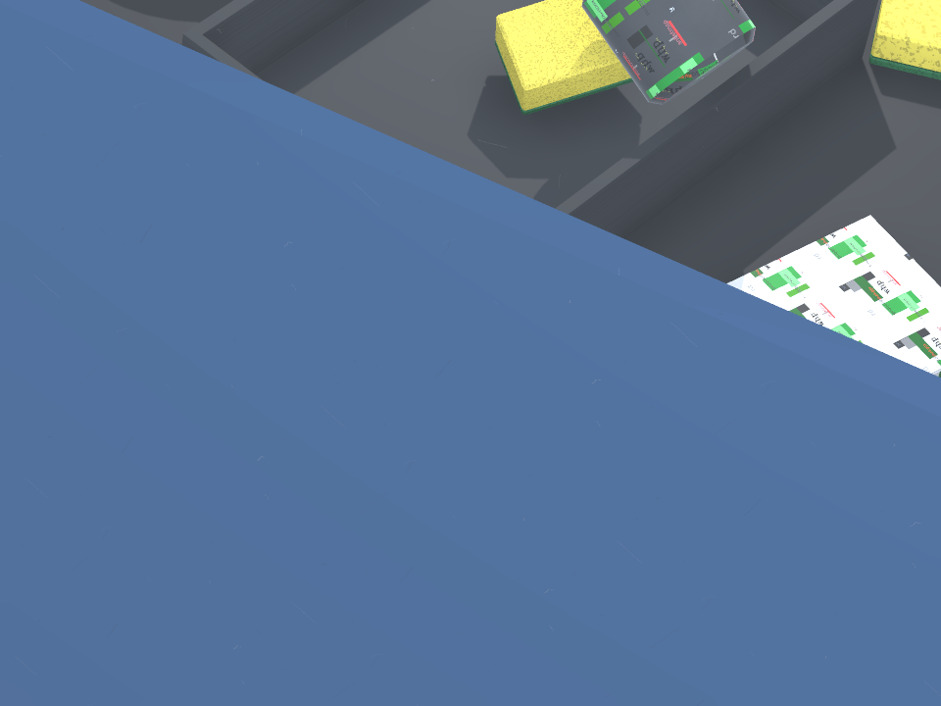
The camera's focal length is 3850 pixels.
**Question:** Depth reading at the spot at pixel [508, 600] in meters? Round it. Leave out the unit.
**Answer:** 1.8

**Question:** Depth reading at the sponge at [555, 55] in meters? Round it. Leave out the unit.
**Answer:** 2.4

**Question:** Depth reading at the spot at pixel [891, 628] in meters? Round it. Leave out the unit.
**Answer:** 1.7

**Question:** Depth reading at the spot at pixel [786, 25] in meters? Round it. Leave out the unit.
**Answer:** 2.5

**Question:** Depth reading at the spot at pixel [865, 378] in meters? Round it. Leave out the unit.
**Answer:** 1.6

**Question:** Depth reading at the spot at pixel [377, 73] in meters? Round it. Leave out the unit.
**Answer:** 2.5

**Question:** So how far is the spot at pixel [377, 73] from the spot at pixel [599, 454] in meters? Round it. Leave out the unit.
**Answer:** 0.8

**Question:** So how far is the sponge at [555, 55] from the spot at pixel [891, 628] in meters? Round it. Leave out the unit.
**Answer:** 0.8

